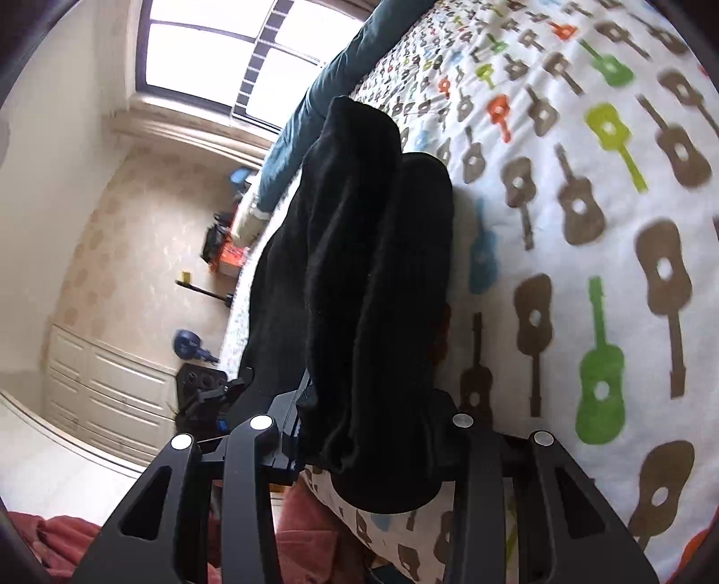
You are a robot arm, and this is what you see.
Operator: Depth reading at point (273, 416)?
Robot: 0.080 m
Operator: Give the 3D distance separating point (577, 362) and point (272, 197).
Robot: 1.153 m
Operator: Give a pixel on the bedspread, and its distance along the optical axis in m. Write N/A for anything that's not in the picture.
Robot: (584, 225), 0.065 m
